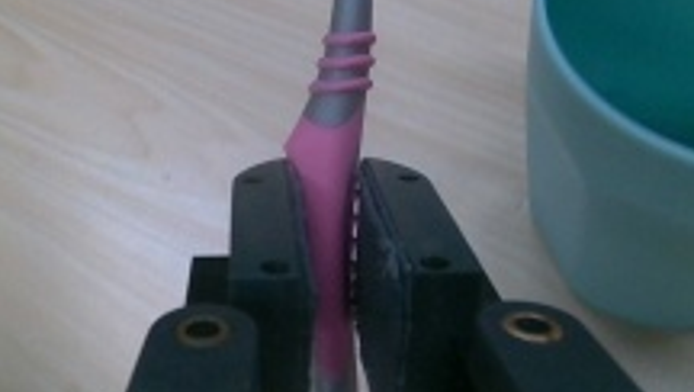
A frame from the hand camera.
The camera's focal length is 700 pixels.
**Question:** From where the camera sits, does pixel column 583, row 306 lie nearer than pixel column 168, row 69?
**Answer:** Yes.

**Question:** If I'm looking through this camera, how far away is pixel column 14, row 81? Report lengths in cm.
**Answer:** 30.2 cm.

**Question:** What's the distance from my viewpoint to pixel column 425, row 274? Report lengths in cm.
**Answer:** Pixel column 425, row 274 sits about 7.7 cm away.

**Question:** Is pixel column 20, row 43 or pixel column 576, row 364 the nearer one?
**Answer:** That would be pixel column 576, row 364.

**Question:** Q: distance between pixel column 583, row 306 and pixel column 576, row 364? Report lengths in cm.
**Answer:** About 16.3 cm apart.

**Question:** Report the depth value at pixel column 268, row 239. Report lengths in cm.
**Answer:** Looks like 8.4 cm.

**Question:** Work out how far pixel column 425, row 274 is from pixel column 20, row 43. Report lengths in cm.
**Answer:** ~29.8 cm

